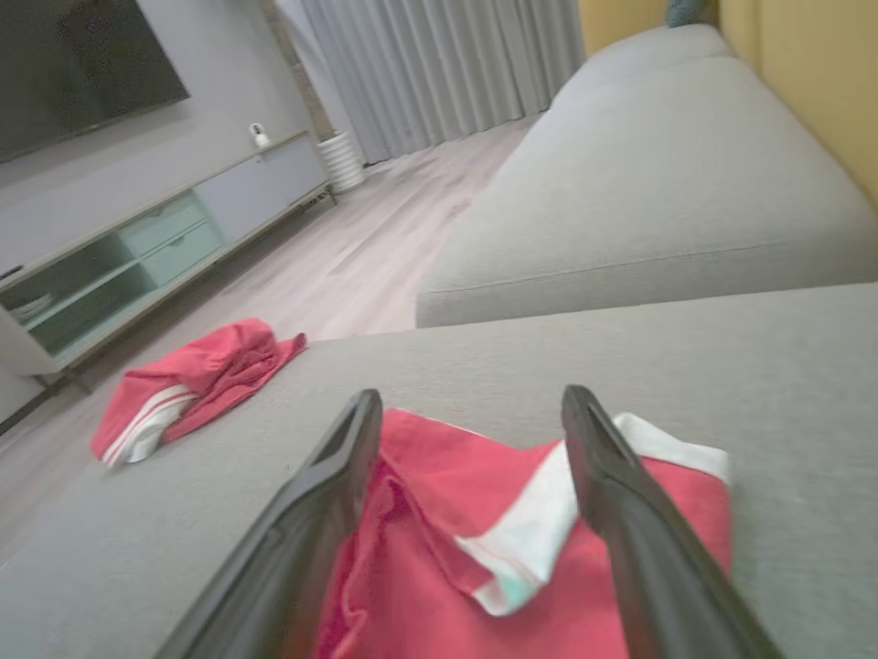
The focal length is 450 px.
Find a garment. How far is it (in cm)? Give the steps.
Position in the image: (174, 394)
Opposite edges: (174, 351), (212, 418)
Size in pixels = √((212 − 174)² + (418 − 351)²) = 77 px
Physical size ≈ 7.9 cm
Depth = focal length × physical size / size in pixels = 450 × 7.9 / 77 = 46.2 cm
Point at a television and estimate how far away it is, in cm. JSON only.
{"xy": [11, 74], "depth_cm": 178.2}
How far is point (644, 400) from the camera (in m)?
0.27
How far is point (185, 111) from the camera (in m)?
2.56
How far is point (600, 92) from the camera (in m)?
1.20
